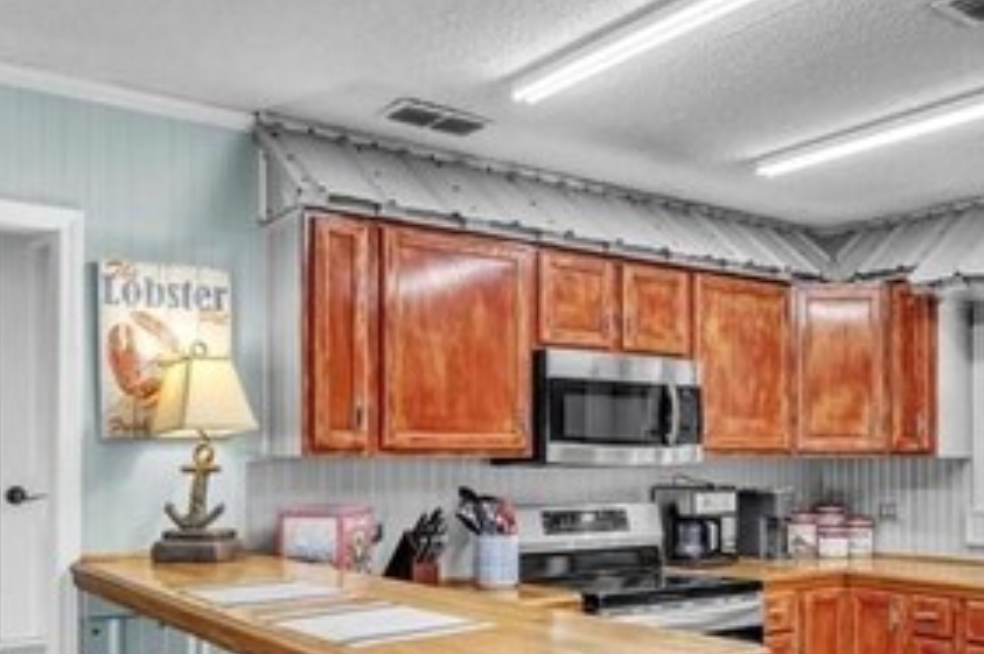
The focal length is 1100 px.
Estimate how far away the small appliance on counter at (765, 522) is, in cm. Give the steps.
Opposite edges: (762, 487), (762, 558)
Physical size ≈ 35.5 cm
Size in the image = 558 − 487 = 71 px
Distance = focal length × physical size ÷ size in the image = 1100 × 35.5 ÷ 71 = 550.0 cm
